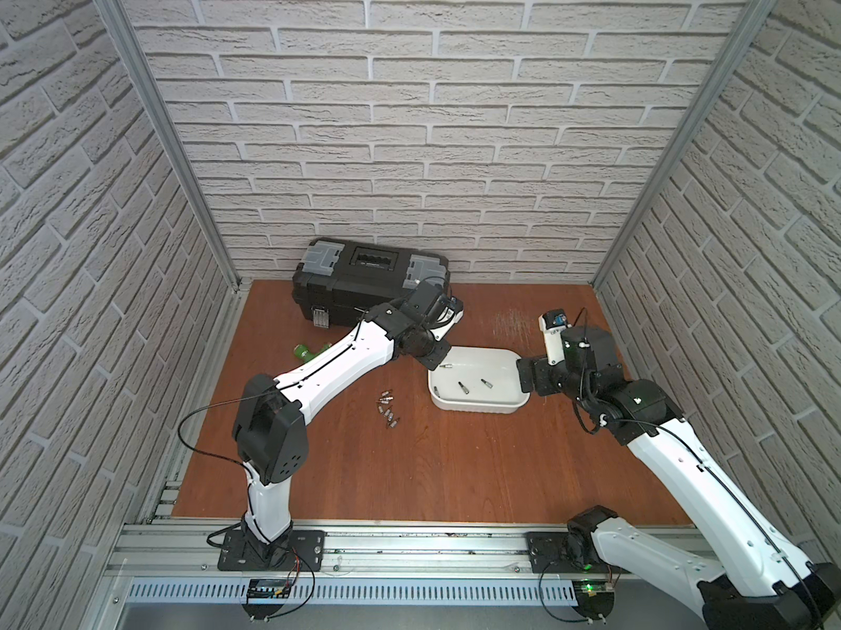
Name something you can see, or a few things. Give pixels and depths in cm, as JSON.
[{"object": "aluminium front rail", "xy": [385, 565], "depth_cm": 74.1}]
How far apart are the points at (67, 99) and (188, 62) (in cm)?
26.2
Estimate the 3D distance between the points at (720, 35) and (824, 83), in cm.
24.3
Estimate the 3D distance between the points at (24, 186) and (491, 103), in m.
0.855
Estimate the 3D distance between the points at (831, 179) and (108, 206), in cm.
121.4
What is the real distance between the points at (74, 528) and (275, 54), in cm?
95.6
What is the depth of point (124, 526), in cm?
78.3
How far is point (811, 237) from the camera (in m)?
0.615
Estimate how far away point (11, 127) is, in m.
0.529
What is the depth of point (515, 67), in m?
0.791
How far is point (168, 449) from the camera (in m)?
0.930
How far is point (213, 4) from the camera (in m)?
0.713
